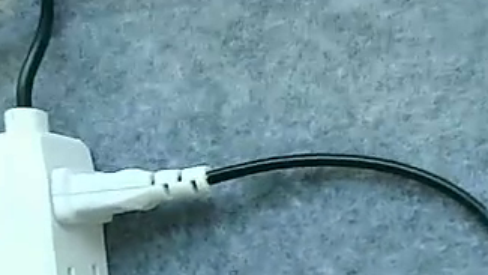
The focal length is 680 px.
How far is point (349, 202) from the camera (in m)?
0.181
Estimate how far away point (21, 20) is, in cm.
20.8
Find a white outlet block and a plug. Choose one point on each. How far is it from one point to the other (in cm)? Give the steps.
White outlet block: at (38, 227), depth ≈ 17.3 cm
Plug: at (123, 187), depth ≈ 17.5 cm
Offset in the image plane ≈ 2.3 cm
Depth offset = 17.5 - 17.3 = 0.2 cm
Distance = √(offset in the image plane² + depth offset²) = √(2.3² + 0.2²) = 2.3 cm
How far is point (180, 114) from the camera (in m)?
0.194
